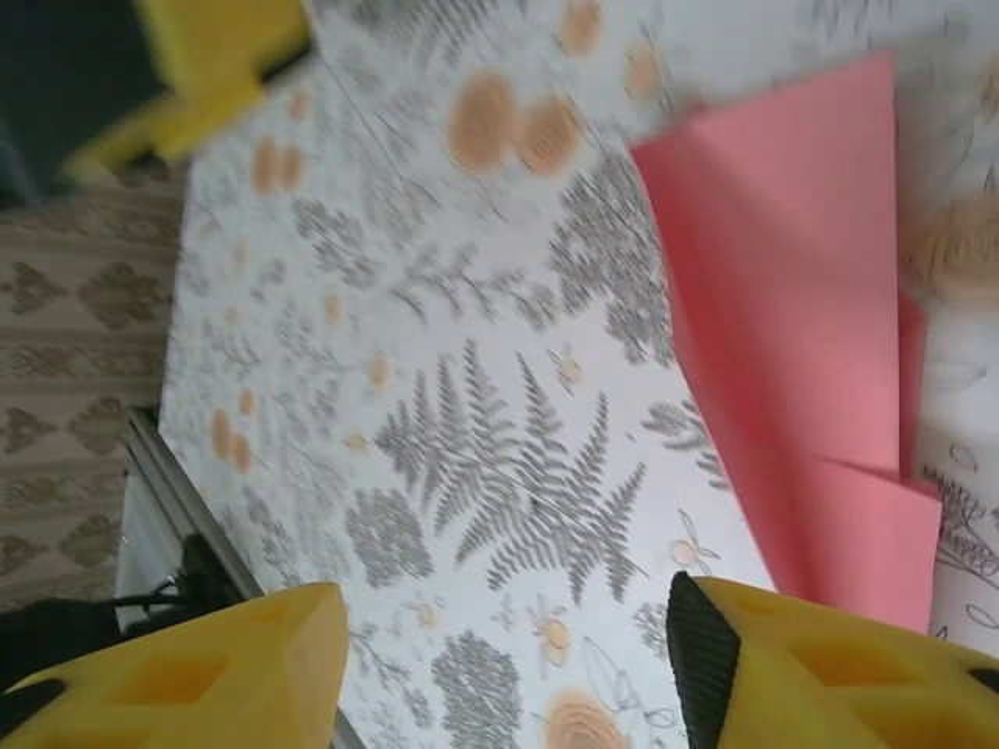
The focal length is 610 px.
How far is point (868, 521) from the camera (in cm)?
15.1
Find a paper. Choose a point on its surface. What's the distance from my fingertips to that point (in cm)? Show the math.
Where the fingertips would meet: pixel (511, 606), depth ≈ 9.3 cm
Paper: pixel (771, 188), depth ≈ 17.2 cm
Forward = object depth - fingertip depth = 17.2 - 9.3 = 7.9 cm
Right of the fingertips ≈ 7.5 cm
Down from the fingertips ≈ -8.8 cm
Total distance = √(forward² + right² + down²) = √(7.9² + 7.5² + (-8.8)²) = 14.0 cm
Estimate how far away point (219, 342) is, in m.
0.468
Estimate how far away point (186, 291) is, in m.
0.519
